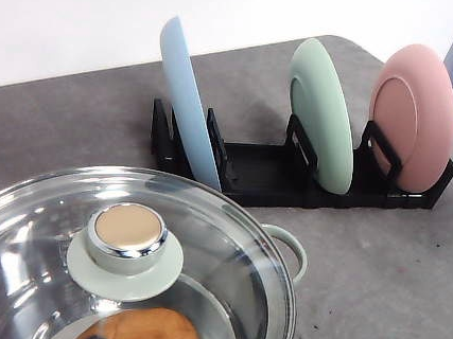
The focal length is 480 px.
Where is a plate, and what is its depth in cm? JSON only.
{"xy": [317, 101], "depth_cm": 55.0}
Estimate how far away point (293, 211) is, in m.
0.65
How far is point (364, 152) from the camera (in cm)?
75.8
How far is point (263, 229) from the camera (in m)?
0.41
